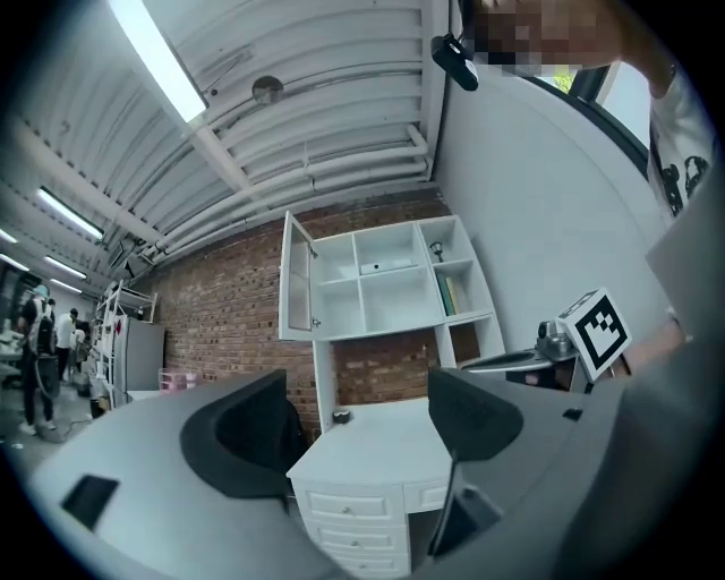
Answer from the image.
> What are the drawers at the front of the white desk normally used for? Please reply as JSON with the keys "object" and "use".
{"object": "desk drawers", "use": "storing small items such as stationery and papers"}
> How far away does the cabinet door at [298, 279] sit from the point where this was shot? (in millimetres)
851
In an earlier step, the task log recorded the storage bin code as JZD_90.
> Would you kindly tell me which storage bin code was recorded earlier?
The recorded storage bin code was JZD_90.
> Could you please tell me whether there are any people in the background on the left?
Yes, there are.
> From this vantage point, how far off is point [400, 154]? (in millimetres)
1131
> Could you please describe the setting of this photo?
It is a large indoor workspace with a white ribbed ceiling and a brick wall.
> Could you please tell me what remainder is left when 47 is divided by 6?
A remainder of 5.
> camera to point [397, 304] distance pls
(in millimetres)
1174
